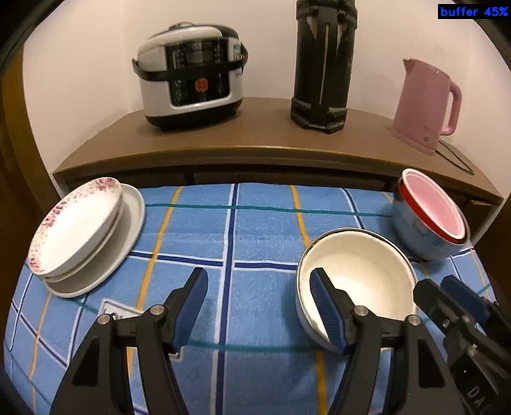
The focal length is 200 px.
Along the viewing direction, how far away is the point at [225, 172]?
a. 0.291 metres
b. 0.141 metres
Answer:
a.
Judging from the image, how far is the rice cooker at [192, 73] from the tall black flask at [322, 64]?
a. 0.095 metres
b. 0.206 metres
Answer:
b.
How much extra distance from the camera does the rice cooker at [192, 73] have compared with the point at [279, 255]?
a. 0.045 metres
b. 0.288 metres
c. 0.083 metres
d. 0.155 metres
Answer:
a.
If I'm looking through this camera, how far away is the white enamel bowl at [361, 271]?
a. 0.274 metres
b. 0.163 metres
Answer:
b.
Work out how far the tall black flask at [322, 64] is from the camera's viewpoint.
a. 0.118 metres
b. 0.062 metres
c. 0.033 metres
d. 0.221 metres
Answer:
d.
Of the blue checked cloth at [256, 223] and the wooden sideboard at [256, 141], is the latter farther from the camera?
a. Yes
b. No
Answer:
a.
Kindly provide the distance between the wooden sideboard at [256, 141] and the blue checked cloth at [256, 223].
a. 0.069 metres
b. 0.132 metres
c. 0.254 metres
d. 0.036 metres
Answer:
b.
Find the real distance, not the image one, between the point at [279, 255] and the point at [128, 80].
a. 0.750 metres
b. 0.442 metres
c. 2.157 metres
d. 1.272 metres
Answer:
a.
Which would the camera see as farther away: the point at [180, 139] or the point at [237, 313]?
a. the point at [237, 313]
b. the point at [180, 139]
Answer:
b.
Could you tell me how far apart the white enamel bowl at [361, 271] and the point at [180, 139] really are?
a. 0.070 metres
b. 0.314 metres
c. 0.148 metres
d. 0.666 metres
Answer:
b.
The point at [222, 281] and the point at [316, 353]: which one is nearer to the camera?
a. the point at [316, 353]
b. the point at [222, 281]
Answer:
a.
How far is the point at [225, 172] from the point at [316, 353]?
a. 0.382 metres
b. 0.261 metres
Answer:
b.
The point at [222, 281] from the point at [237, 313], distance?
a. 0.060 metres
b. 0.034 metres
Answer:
b.
